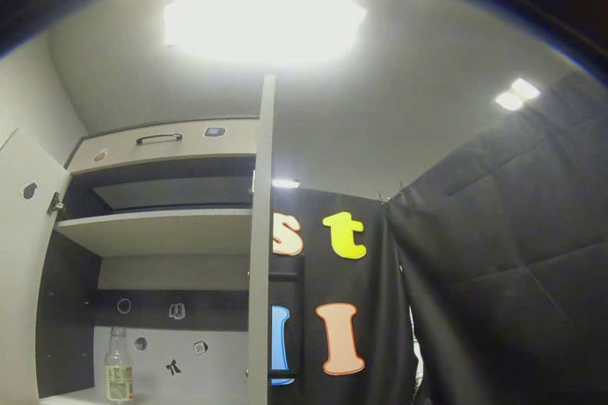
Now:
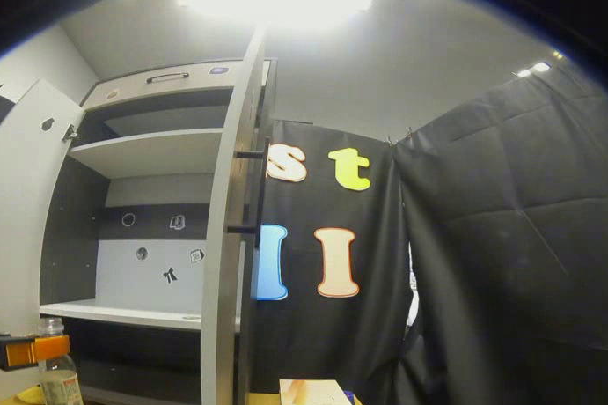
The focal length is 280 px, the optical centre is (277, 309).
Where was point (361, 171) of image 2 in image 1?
[356, 236]
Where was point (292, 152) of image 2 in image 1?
[287, 222]
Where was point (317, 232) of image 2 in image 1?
[318, 309]
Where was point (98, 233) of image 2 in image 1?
[93, 319]
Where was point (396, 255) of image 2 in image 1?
[398, 324]
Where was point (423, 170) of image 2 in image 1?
[419, 230]
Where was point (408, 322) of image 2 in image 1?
[415, 386]
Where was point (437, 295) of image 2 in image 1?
[442, 358]
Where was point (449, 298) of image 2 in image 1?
[454, 360]
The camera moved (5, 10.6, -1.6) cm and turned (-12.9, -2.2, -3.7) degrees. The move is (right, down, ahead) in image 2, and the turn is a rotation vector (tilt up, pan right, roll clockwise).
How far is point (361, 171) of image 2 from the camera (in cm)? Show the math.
In image 1: (356, 236)
Lens distortion: too large to triangulate
Depth by eye: about 107.1 cm
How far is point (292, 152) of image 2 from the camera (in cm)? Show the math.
In image 1: (287, 222)
Lens distortion: too large to triangulate
Depth by eye: about 100.5 cm
